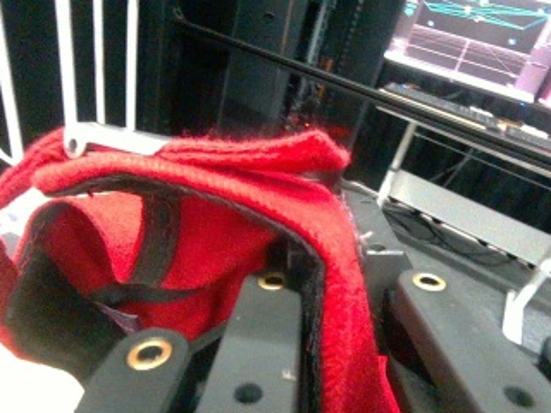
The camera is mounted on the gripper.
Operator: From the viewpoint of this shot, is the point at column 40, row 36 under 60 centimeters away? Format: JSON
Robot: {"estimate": false}
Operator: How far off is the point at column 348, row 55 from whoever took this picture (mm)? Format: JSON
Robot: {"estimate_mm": 2020}
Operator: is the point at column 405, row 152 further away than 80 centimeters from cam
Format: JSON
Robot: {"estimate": true}
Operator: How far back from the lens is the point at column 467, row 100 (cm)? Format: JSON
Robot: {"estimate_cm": 151.0}
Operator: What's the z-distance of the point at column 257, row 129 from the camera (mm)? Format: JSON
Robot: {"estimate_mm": 1751}
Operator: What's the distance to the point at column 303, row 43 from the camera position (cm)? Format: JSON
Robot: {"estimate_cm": 201.1}
